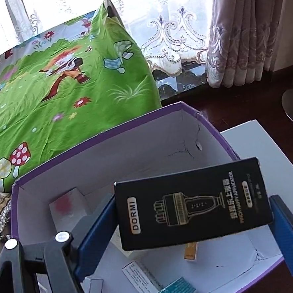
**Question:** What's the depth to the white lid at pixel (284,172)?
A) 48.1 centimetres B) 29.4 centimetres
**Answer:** B

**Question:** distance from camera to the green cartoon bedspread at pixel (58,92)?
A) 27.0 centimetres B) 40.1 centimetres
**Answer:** B

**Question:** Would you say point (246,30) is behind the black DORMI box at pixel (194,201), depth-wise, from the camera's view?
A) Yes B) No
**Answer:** A

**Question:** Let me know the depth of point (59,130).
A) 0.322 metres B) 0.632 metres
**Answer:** A

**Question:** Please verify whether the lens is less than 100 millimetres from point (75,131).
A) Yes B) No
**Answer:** B

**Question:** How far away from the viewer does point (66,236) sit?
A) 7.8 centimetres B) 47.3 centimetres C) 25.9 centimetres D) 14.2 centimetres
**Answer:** A

